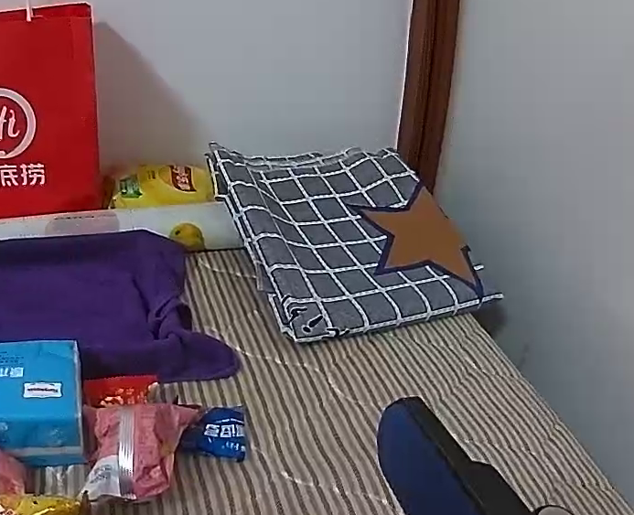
- Of the spot at (x=203, y=476) and the spot at (x=335, y=394), which has the smaller depth?
- the spot at (x=203, y=476)
- Let me know the depth of the spot at (x=616, y=290). Use millimetres. No need to be exact.
- 538 millimeters
- Find the distance between the spot at (x=478, y=54) and the camera. Use millimetres. No need to be exact.
- 711 millimeters
- What depth does the camera see the spot at (x=209, y=506) at? Use millimetres. No need to be exact.
- 351 millimeters
- Estimate how far from the lens the spot at (x=198, y=345) is. Use millimetres. No need to be exact.
- 465 millimeters
